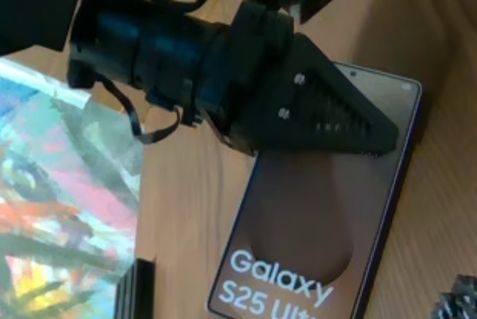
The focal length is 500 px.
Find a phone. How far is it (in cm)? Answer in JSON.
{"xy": [291, 288], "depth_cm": 27.3}
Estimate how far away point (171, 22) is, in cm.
29.6
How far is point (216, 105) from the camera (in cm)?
26.0
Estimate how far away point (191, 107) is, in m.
0.29
